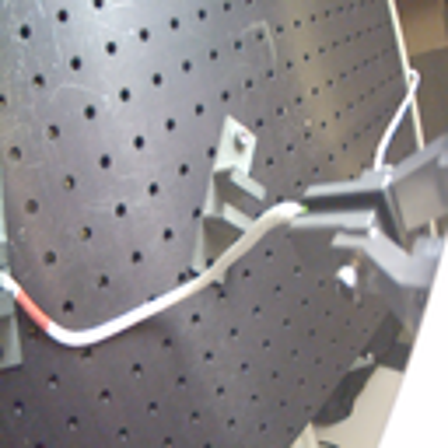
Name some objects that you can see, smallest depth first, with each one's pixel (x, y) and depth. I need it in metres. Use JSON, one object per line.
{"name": "gray plastic bracket", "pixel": [8, 323], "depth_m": 0.179}
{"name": "black perforated metal board", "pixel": [113, 113], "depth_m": 0.219}
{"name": "gray plastic bracket", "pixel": [222, 218], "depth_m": 0.238}

